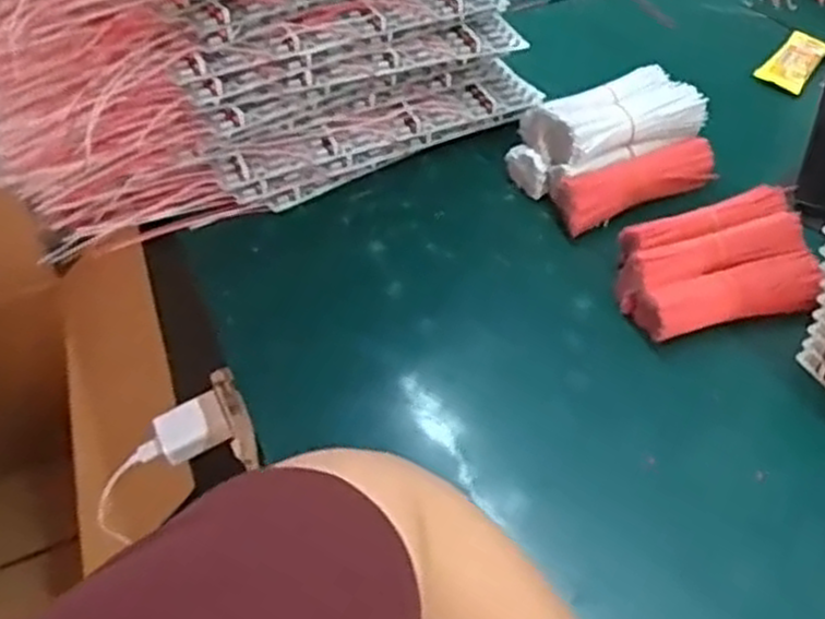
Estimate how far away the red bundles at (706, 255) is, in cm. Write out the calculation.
Endpoints: (617, 303), (817, 261)
True size ~ 15.9 cm
Size in the image = sqrt((817 - 617)**2 + (303 - 261)**2) = 204 px
Focal length ~ 830 px
Depth = focal length * true size / size in the image = 830 * 15.9 / 204 = 64.7 cm
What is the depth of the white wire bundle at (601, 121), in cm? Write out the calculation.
Endpoints: (523, 140), (699, 92)
True size ~ 16.5 cm
Size in the image = sqrt((699 - 523)**2 + (140 - 92)**2) = 182 px
Depth = focal length * true size / size in the image = 830 * 16.5 / 182 = 75.2 cm
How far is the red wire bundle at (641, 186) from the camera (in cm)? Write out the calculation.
Endpoints: (557, 212), (712, 150)
True size ~ 14.4 cm
Size in the image = sqrt((712 - 557)**2 + (212 - 150)**2) = 167 px
Depth = focal length * true size / size in the image = 830 * 14.4 / 167 = 71.6 cm
